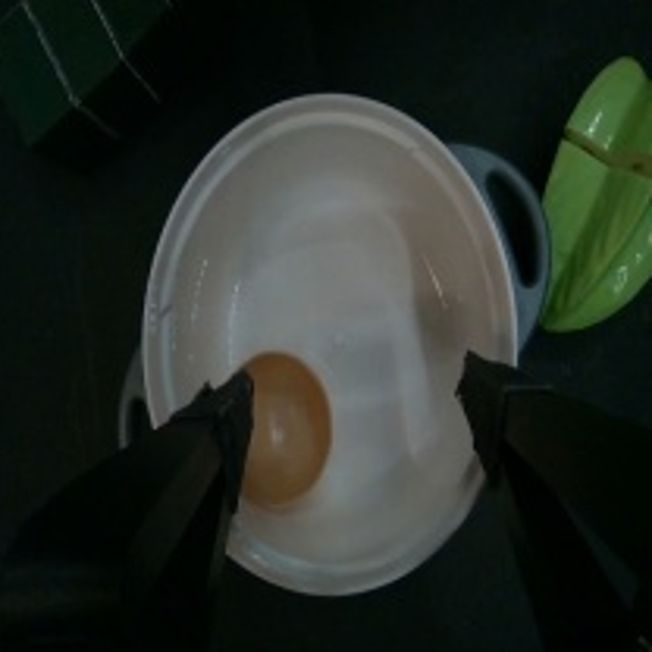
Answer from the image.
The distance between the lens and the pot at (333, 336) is 8 inches.
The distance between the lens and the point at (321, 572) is 6 inches.
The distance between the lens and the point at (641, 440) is 4 inches.
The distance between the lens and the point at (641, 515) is 3 inches.
